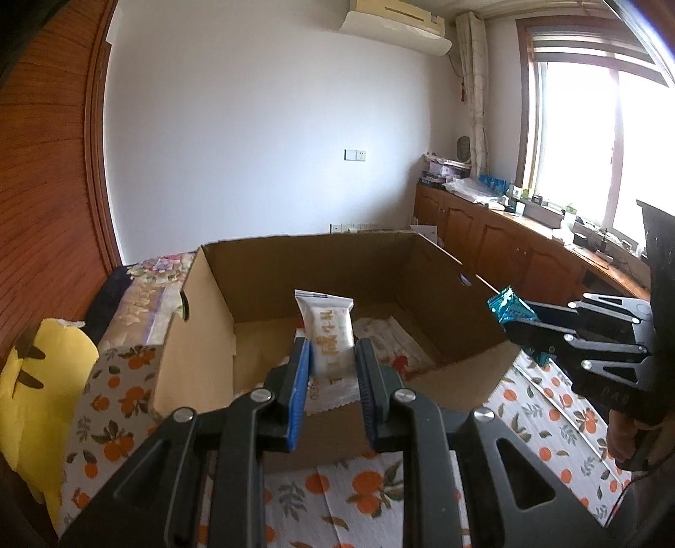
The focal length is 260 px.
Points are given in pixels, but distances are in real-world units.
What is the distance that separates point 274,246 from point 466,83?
7.144 feet

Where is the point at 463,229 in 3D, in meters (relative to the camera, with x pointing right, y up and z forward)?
(0.891, 0.348, 1.634)

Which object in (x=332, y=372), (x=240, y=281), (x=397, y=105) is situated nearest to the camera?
(x=332, y=372)

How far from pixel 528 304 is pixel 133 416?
15.71 inches

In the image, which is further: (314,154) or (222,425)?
(314,154)

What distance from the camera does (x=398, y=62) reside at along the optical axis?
57.85 inches

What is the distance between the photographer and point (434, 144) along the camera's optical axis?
75.25 inches

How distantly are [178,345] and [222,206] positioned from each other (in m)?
1.82

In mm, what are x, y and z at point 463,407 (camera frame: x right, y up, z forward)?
(131, -130, 217)

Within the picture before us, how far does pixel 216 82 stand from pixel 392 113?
1.34m

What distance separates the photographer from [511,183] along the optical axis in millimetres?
1486

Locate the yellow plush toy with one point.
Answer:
[46, 380]

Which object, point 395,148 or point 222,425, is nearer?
point 222,425

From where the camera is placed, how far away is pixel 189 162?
4.883 feet

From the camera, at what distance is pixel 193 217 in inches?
66.79

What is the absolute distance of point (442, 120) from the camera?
1807 millimetres

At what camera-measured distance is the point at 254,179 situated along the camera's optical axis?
1.71 m

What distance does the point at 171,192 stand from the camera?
1549 mm

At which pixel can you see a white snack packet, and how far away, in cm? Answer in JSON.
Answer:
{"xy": [330, 337], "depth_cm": 12.5}
